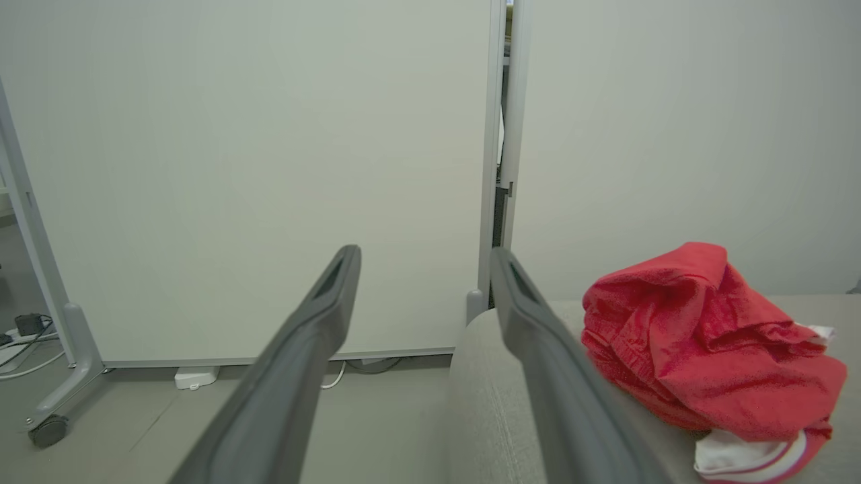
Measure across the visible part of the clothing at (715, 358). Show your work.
Real span ≈ 12.5 cm
Opposite edges: (656, 415), (772, 304)
Span in pixels = √((772 - 656)² + (415 - 304)²) = 161 px
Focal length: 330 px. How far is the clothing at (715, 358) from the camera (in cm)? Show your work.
Distance = focal length · real span / span in pixels = 330 · 12.5 / 161 = 25.6 cm
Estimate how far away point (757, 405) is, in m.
0.21
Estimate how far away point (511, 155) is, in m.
0.69
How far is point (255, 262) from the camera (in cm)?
73.4
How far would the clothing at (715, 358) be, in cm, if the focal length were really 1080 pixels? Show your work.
Distance = focal length · real span / span in pixels = 1080 · 12.5 / 161 = 83.9 cm
